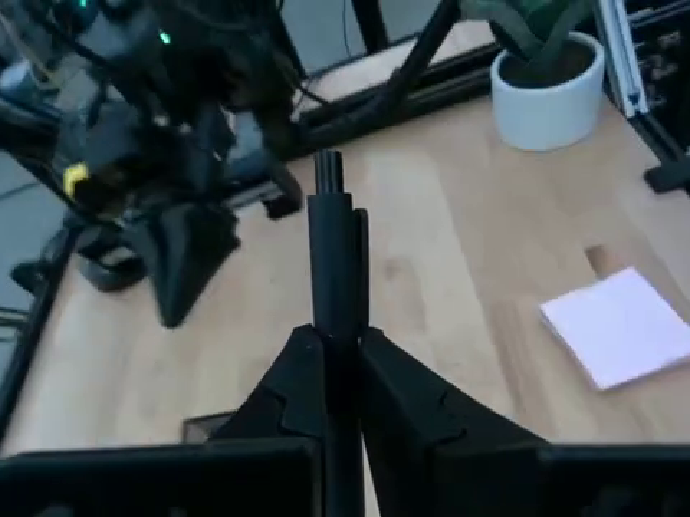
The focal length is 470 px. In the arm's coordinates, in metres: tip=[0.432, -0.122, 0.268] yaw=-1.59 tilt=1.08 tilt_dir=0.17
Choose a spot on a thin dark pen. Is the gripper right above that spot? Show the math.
Thin dark pen: at (329, 244)
Going straight down, the gripper lands at: (340, 344)
Offset right in the picture ≈ 0.005 m, after correcting for the viewing angle (in raw pixels, the point is left of the landing spot)
Offset up in the picture ≈ 0.012 m
Picture right, in the arm's axes = (cos(yaw), sin(yaw)) = (cos(-1.59), sin(-1.59)) = (-0.019, -1.000)
Picture up, in the arm's axes = (-sin(yaw), cos(yaw)) = (1.000, -0.019)
Move = offset right × picture right + offset up × picture up = 0.005 × (-0.019, -1.000) + 0.012 × (1.000, -0.019) = (0.012, -0.005) m
New position = tip + move = (0.432, -0.122) + (0.012, -0.005) = (0.444, -0.127) m
Distance to move = √(0.012² + (-0.005)²) = 0.013 m
Lined up (within 0.02 m)? 0.013 < 0.02, so yes
